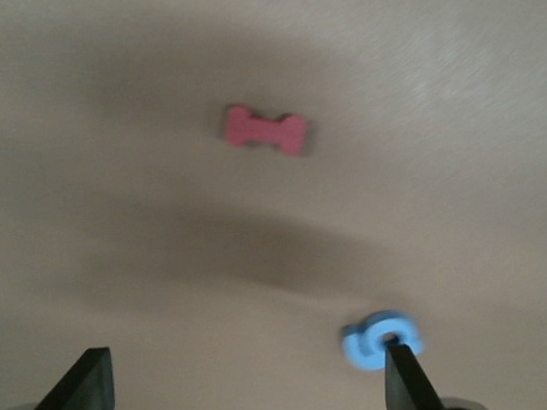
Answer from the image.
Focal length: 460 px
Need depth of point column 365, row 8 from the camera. Estimated at 7.1 inches.
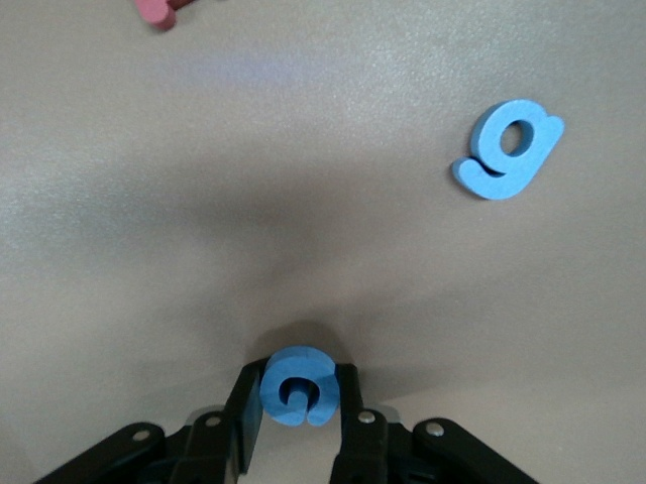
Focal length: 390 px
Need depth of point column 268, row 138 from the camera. Estimated at 5.2 inches.
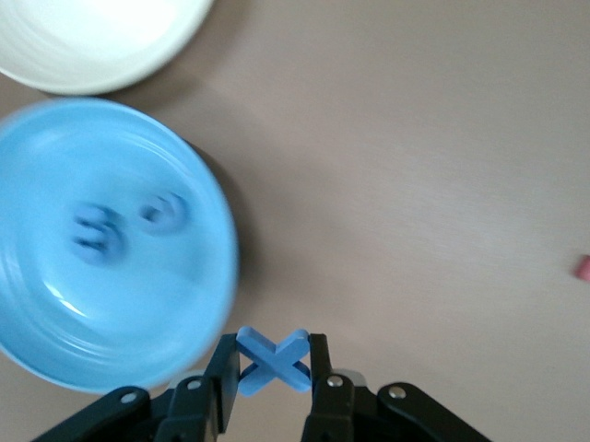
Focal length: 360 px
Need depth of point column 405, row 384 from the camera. Estimated at 4.3 inches.
